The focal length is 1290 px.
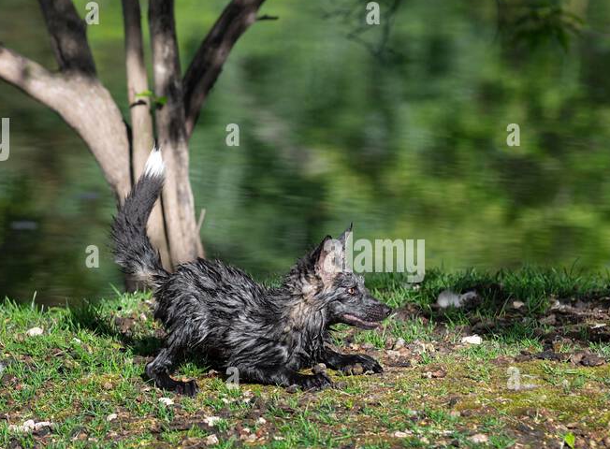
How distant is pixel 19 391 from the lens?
7.76 m

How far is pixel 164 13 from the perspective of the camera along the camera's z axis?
9.59 m

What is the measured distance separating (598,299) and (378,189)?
593cm

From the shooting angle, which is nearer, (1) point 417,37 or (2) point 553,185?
(2) point 553,185

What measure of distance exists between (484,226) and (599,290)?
4.50 metres

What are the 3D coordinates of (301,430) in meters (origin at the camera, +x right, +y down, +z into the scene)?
(-0.02, 1.12, 6.92)

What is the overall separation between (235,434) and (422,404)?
3.67 ft

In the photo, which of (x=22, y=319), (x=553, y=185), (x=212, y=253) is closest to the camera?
(x=22, y=319)

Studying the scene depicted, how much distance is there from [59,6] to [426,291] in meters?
3.45

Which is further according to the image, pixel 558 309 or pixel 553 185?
pixel 553 185

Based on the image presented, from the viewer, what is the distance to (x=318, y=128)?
1734 cm

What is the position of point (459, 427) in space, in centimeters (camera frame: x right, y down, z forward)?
(84, 110, 689)

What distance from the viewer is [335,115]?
58.8ft

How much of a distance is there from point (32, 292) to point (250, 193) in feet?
11.4

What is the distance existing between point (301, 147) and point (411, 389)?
9320mm

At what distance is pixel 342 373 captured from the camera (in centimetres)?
790

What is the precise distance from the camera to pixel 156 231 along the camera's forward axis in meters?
9.76

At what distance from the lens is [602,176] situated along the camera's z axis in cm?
1568

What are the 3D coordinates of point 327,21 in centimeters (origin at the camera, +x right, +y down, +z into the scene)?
(41, -353, 2259)

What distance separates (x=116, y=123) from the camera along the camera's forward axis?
985 centimetres

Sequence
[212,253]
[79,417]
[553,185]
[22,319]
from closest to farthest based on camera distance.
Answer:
[79,417]
[22,319]
[212,253]
[553,185]

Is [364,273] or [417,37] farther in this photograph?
[417,37]

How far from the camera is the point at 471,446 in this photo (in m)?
6.63
